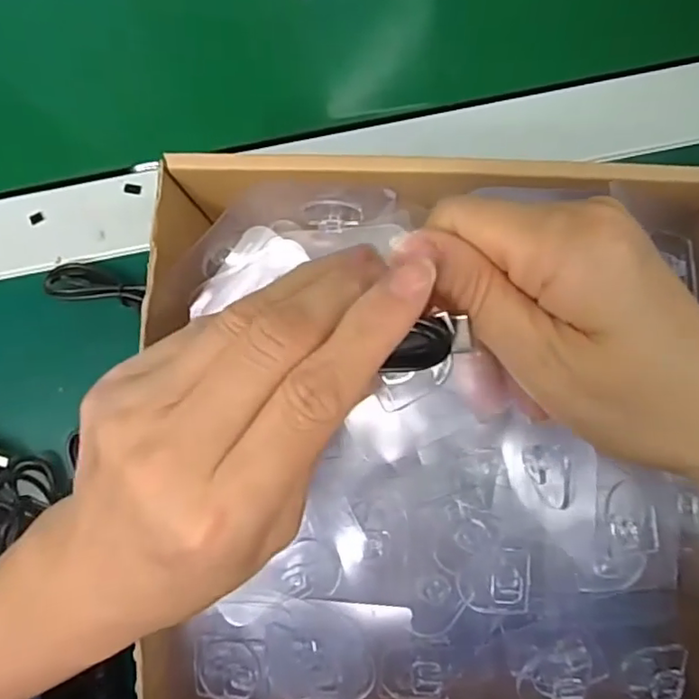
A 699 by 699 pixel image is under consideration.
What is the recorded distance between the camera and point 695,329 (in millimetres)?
152

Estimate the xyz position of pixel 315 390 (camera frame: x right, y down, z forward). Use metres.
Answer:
(-0.008, 0.011, 0.147)

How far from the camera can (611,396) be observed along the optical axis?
15.2cm

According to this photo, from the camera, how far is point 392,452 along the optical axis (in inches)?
10.27

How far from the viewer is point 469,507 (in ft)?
0.814

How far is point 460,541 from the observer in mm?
245

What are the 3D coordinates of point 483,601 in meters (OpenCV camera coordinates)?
(0.056, 0.104, 0.235)

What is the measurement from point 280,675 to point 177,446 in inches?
5.53

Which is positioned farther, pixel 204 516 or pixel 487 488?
pixel 487 488

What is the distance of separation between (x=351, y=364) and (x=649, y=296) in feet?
0.265

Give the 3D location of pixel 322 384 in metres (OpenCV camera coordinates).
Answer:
(-0.007, 0.009, 0.147)

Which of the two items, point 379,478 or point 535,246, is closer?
point 535,246

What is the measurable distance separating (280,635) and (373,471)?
3.03 inches

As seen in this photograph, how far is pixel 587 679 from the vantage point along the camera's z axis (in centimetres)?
22.6

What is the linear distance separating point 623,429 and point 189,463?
11.6 cm

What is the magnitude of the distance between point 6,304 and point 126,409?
215 mm

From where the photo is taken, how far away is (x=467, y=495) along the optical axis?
0.250 metres

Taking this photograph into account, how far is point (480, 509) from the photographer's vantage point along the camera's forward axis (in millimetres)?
246

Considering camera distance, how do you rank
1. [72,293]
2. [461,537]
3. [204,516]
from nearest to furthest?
1. [204,516]
2. [461,537]
3. [72,293]

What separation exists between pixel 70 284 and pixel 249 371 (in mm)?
187

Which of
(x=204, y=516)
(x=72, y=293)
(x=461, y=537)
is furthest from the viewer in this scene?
(x=72, y=293)

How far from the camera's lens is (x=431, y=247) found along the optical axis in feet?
0.554

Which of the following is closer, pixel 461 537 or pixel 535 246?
pixel 535 246
